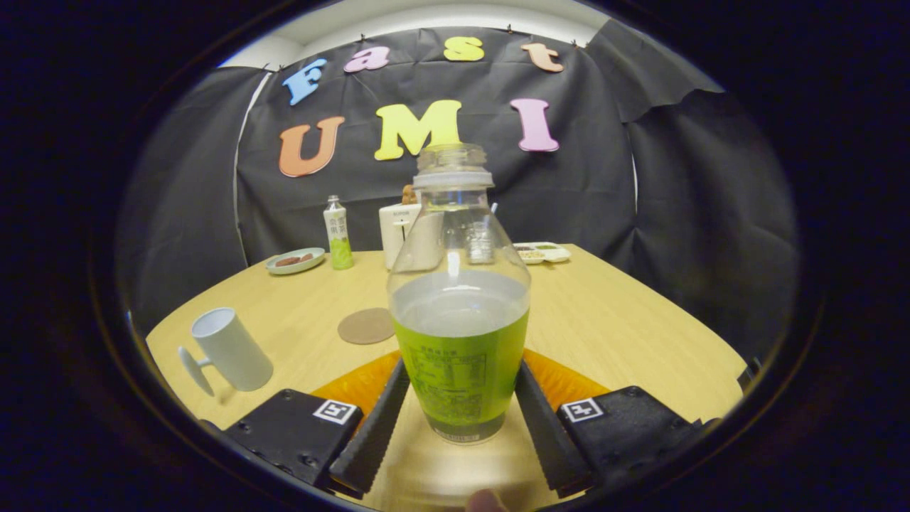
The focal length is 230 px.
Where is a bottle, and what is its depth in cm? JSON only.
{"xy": [459, 278], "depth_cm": 8.7}
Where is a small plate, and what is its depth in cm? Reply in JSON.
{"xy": [314, 260], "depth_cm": 53.5}
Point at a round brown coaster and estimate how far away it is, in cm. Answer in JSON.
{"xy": [365, 328], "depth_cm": 27.7}
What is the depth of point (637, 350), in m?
0.192
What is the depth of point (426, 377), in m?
0.093
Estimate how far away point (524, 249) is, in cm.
57.6
